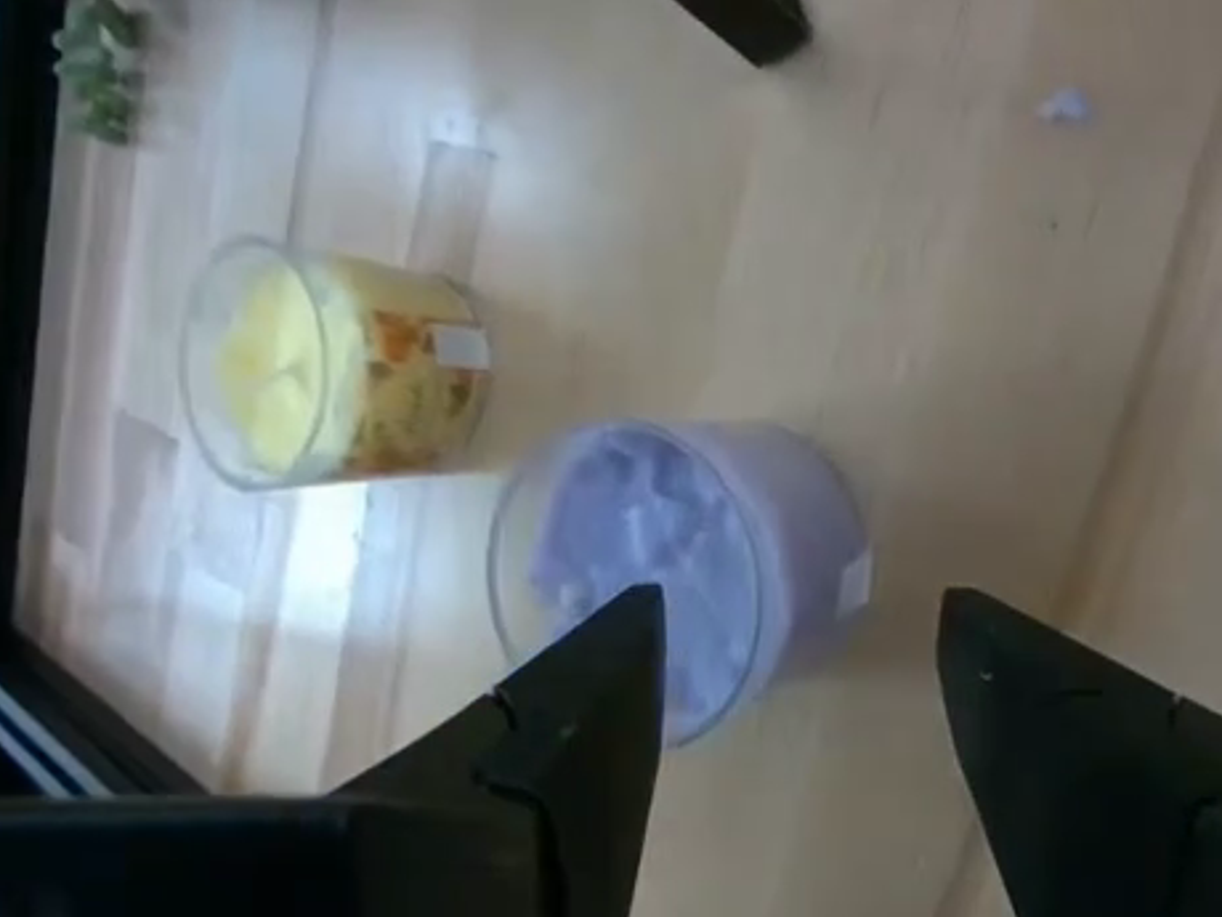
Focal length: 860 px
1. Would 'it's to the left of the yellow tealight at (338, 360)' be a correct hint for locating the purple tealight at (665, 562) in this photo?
no
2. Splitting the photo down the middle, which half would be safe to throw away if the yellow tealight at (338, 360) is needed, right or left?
right
